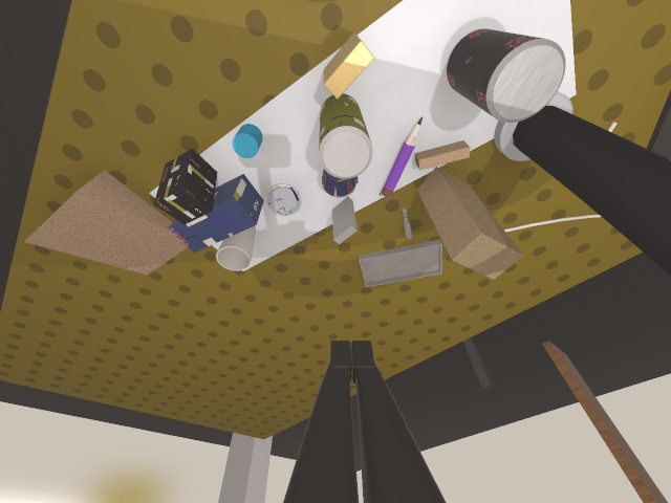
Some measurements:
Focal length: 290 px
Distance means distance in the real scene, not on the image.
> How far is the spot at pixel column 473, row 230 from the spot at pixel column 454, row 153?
13 centimeters
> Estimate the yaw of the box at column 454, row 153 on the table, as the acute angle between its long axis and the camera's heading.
77°
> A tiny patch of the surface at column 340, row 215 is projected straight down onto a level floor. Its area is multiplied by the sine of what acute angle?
0°
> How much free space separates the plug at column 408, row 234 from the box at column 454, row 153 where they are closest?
8 centimeters
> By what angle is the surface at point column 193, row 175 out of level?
90°
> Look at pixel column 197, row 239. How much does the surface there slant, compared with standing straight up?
90°
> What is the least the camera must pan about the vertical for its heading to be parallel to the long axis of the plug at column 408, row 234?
16°
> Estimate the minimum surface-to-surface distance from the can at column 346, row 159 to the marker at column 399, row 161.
7 centimeters
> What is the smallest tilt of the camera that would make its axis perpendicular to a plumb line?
49°
